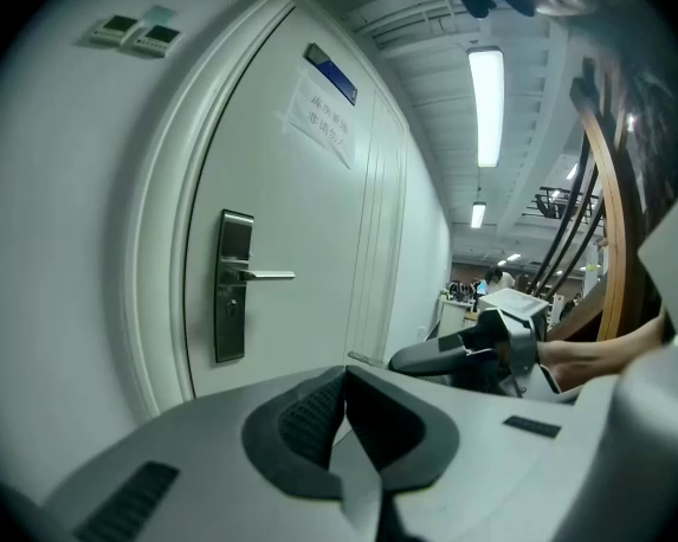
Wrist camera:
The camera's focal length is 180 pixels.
In the real scene, point (494,200) and point (406,355) are separated by 3.456 meters, point to point.
From the look of it, point (494,200) is 2.258 meters from the camera.
Straight-line distance, point (457,238) to point (470,189): 1.959 meters.
Straight-line distance, point (311,309) to point (270,344): 0.163 meters.
